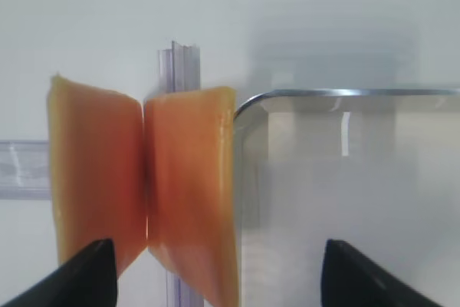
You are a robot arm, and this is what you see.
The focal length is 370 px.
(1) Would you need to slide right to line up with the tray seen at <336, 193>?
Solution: yep
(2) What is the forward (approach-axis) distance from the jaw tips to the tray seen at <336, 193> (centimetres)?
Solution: roughly 8.6 centimetres
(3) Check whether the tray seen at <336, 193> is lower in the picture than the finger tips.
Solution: nope
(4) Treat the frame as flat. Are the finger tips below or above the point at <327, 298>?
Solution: above
